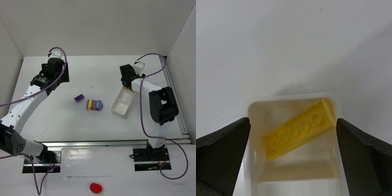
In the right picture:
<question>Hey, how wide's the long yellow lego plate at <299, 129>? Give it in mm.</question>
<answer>I'd put it at 30 millimeters.</answer>
